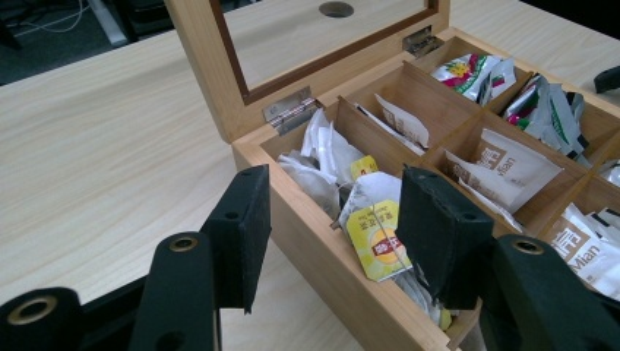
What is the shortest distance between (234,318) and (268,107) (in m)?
0.136

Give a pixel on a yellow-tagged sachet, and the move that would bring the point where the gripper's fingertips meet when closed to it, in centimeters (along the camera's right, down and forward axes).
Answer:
(376, 240), offset (2.1, 2.3, 3.3)

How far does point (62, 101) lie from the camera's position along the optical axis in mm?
320

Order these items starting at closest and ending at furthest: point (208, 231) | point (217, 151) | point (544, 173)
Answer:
point (208, 231) → point (544, 173) → point (217, 151)

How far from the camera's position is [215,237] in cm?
7.4

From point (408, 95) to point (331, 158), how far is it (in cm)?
11.2

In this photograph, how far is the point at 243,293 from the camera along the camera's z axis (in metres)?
0.076

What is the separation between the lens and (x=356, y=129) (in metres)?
0.218

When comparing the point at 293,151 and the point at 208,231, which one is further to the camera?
the point at 293,151

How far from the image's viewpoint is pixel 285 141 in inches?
8.02

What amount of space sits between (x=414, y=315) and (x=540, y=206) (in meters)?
0.142

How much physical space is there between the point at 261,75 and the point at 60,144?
219 millimetres

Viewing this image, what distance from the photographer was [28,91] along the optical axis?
12.92 inches

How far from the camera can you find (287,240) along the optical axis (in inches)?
8.01

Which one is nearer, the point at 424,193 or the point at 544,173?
the point at 424,193

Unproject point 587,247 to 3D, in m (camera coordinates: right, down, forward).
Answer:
(0.154, 0.040, 0.175)

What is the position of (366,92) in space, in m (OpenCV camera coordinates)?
(0.041, -0.061, 0.232)

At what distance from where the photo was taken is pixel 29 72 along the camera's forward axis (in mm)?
1393
